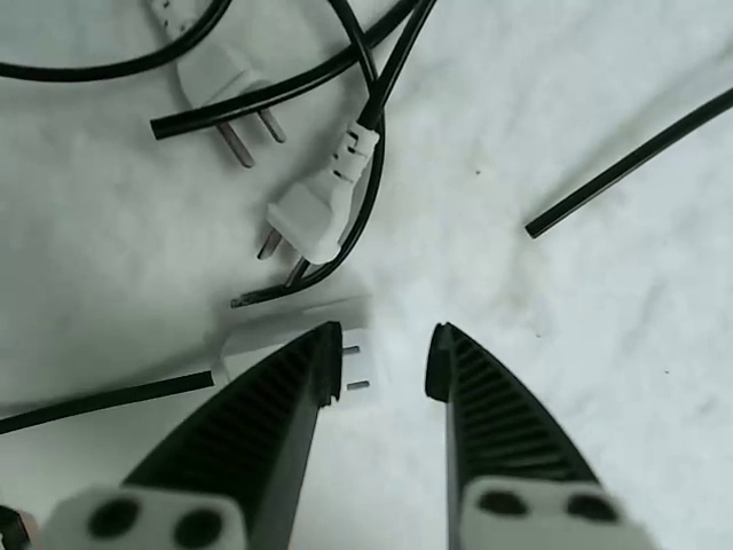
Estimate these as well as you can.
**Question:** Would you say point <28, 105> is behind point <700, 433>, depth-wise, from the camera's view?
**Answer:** No

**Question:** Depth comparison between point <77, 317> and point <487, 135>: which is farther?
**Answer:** Point <77, 317>

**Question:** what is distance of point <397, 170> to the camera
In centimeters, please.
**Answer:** 15.6 cm

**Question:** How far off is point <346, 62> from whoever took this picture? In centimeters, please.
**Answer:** 14.3 cm

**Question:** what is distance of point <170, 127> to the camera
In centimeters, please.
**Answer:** 13.1 cm

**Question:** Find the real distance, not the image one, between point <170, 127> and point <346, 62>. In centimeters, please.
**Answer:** 5.0 cm

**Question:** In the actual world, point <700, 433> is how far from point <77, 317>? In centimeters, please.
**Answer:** 21.6 cm

